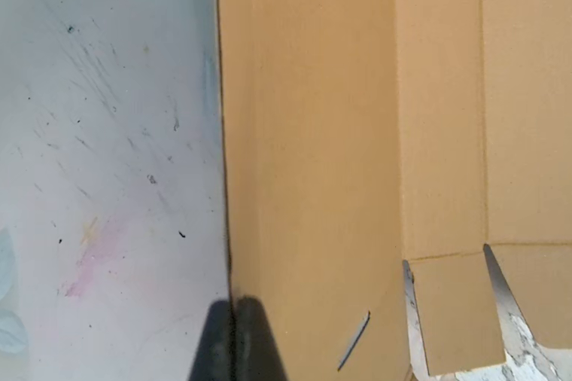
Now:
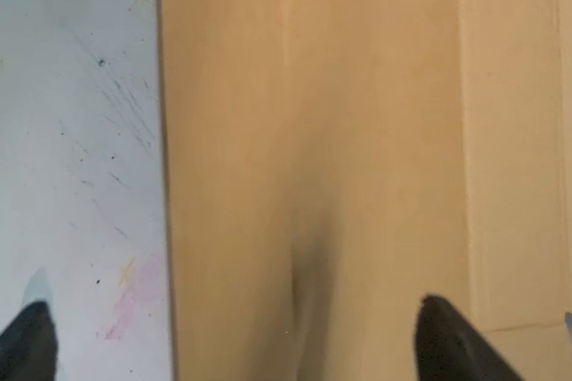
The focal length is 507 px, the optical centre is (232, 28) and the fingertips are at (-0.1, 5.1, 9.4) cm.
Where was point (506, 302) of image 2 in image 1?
[432, 234]
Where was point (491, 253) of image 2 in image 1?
[420, 192]
